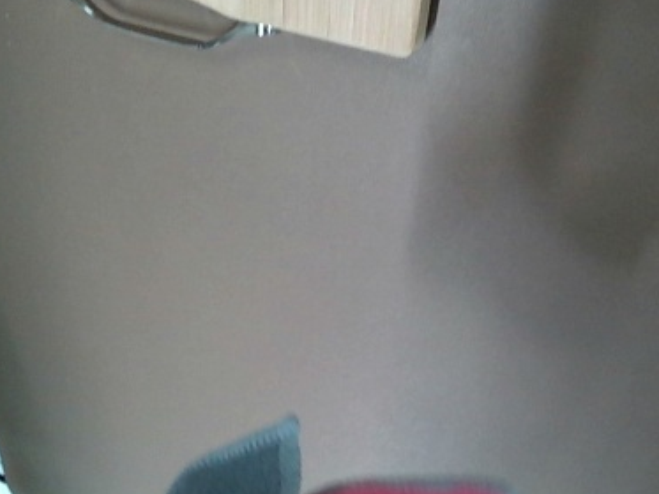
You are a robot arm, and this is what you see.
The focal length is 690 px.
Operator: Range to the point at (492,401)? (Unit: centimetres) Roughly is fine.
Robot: That's 36 cm.
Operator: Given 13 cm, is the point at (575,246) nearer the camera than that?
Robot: no
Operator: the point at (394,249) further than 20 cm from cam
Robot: yes
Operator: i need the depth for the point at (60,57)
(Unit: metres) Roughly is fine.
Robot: 0.36 m.
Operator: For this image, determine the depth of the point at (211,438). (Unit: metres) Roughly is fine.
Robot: 0.49 m.
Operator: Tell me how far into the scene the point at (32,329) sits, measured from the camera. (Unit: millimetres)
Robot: About 499 mm.
